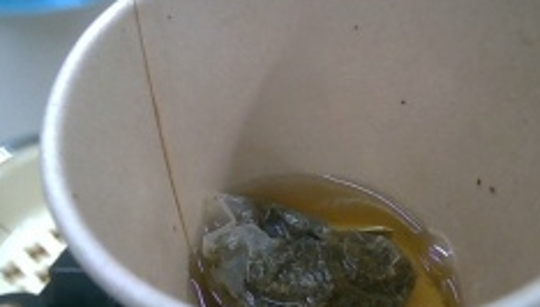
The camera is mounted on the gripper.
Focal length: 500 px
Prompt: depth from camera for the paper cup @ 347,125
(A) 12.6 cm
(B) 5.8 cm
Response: (A) 12.6 cm

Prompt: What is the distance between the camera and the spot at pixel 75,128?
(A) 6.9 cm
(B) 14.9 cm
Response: (A) 6.9 cm

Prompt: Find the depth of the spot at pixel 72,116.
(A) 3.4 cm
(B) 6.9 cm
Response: (B) 6.9 cm

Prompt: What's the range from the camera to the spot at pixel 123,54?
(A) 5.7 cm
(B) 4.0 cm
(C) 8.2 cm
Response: (C) 8.2 cm

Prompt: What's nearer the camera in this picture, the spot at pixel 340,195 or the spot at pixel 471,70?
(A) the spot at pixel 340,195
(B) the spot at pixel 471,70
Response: (B) the spot at pixel 471,70

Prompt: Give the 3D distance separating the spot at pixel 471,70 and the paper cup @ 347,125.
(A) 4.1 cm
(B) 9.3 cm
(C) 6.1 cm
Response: (A) 4.1 cm

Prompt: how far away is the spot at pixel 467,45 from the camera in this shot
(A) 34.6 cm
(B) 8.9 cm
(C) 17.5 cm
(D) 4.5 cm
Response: (B) 8.9 cm

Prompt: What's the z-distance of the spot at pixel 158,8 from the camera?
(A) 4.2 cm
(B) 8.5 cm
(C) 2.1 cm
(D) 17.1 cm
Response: (B) 8.5 cm

